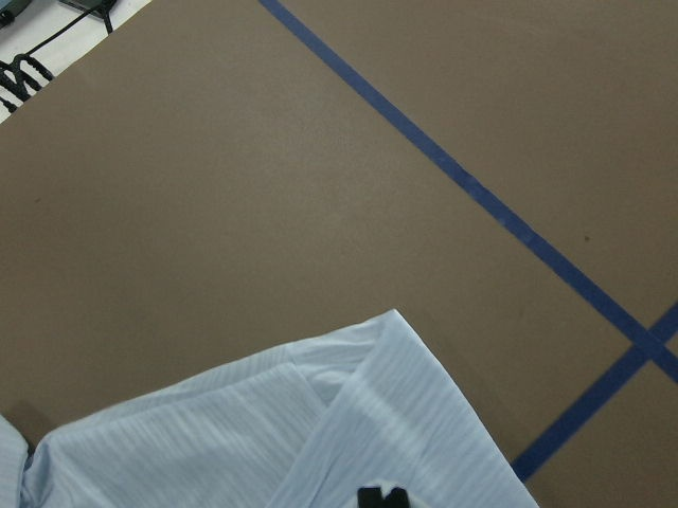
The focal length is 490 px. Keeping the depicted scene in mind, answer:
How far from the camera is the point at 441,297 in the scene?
27.1 cm

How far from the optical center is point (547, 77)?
302 millimetres

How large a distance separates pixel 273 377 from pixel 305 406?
0.024 meters

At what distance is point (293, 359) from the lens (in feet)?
0.882

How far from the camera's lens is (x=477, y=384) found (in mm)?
254

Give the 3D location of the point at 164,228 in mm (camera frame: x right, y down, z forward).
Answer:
(-113, -16, 315)

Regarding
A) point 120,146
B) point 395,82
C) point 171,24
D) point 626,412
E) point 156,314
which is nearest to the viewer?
point 626,412

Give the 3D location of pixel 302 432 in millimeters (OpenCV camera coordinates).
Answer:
(-20, 94, 257)

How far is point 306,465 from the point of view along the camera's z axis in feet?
0.823

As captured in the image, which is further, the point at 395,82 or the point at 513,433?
the point at 395,82

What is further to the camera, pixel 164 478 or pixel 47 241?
pixel 47 241

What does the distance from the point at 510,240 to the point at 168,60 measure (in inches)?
10.67

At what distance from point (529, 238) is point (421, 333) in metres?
0.081

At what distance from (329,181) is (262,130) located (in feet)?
0.204

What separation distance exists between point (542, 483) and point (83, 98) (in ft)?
1.266

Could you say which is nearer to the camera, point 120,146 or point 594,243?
point 594,243

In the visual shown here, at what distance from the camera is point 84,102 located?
0.360m

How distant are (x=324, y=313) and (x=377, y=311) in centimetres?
3.0

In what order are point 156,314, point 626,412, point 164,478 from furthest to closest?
point 156,314, point 164,478, point 626,412

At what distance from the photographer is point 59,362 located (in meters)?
0.297

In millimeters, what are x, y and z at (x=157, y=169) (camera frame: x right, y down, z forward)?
(-123, -56, 330)

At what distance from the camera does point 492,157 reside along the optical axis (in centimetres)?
29.2

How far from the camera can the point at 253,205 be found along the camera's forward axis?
1.014ft
